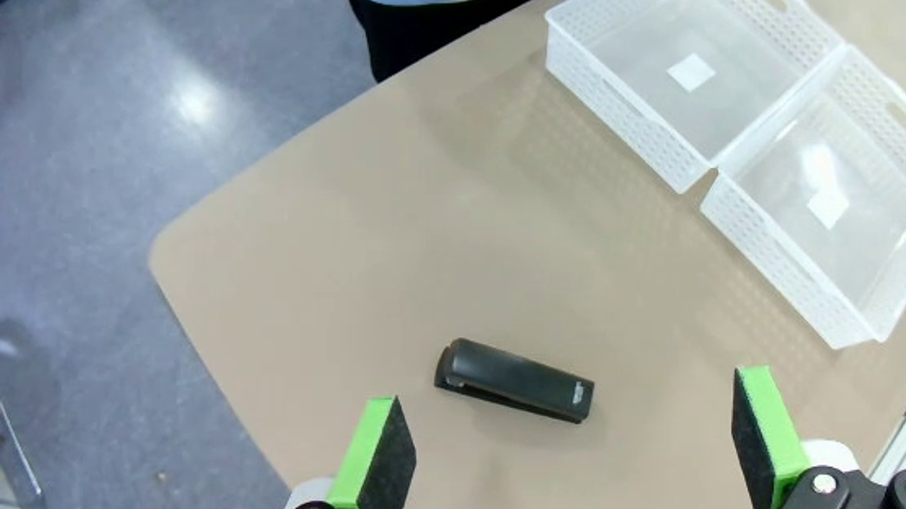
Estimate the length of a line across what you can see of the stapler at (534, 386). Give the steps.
Actual size ≈ 11.7 cm
Endpoints: (440, 360), (591, 402)
Size in the image = √((591 - 440)² + (402 - 360)²) = 157 px
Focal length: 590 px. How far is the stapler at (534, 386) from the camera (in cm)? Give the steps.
Distance from the camera = focal length · actual size / size in the image = 590 · 11.7 / 157 = 44.0 cm
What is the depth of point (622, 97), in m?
0.521
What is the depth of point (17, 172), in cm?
137.7
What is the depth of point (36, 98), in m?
1.500
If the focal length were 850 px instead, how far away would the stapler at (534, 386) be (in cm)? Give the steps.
Distance from the camera = focal length · actual size / size in the image = 850 · 11.7 / 157 = 63.3 cm
